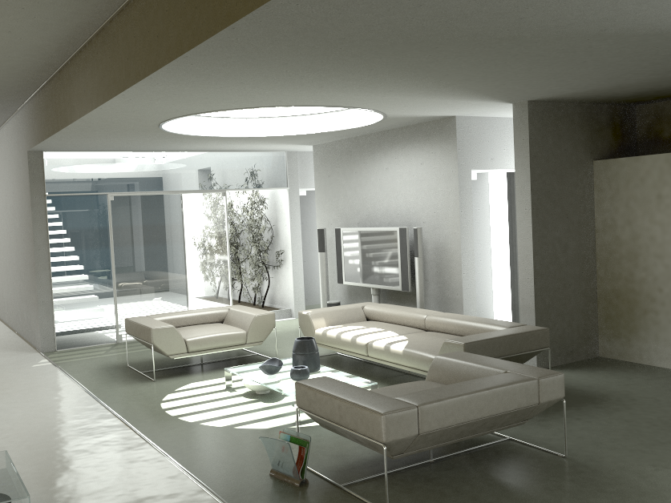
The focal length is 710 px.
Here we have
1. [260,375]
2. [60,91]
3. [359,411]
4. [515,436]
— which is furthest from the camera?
[60,91]

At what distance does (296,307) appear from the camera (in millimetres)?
11501

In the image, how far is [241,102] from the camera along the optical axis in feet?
20.4

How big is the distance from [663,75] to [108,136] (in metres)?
5.79

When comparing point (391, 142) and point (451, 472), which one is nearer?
point (451, 472)

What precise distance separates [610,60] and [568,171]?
230 centimetres

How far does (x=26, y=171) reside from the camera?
9.40 m

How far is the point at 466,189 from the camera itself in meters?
8.09

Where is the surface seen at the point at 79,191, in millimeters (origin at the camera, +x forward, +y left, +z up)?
(9636, 3509, 831)

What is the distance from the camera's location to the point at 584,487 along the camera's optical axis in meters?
4.27

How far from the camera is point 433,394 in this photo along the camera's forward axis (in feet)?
14.0

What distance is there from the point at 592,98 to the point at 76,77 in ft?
16.6

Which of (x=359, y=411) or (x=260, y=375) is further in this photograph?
(x=260, y=375)

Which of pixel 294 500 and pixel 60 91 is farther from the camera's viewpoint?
pixel 60 91

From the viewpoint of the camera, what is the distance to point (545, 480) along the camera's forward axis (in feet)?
14.4

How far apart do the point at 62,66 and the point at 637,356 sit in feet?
21.4

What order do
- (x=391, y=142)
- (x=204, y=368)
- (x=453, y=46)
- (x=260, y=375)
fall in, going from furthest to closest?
(x=391, y=142)
(x=204, y=368)
(x=260, y=375)
(x=453, y=46)

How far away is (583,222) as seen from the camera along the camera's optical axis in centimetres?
757

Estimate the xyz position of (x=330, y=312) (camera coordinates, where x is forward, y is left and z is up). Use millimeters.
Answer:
(8126, 57, -700)

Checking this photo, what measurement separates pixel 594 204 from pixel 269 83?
4.03 m

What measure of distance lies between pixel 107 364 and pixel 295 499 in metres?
4.89

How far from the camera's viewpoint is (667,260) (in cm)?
701

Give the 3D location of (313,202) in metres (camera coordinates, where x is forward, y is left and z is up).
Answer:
(11.85, 0.38, 0.82)
